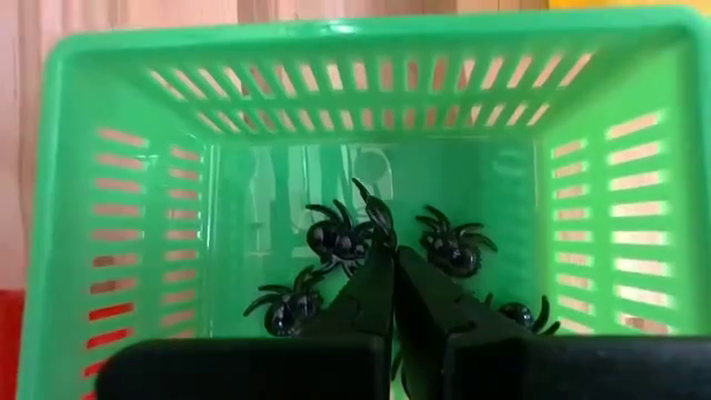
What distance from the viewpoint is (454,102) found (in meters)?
0.11

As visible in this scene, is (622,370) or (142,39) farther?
(142,39)

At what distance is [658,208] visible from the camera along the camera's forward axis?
0.09m

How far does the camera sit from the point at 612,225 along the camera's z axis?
0.328 feet

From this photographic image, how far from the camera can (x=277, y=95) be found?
10.8 centimetres

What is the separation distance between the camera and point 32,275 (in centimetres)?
8.3

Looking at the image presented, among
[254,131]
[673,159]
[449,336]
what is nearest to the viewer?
[449,336]

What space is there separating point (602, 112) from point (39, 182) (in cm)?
14.9

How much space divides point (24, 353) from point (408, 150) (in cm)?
12.2

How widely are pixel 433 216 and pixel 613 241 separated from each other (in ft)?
0.18

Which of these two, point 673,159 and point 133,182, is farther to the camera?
point 133,182

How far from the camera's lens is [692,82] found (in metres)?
0.08

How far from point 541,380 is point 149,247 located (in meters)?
0.12

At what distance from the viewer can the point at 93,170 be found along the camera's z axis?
0.10 m

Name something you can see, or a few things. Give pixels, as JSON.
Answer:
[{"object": "green mesh basket", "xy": [132, 145]}]

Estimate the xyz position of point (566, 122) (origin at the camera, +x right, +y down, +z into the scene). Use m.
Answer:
(0.068, -0.026, 0.119)

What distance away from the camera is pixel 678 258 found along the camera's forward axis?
0.08 meters

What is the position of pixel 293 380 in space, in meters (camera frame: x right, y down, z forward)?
(-0.007, 0.018, 0.035)
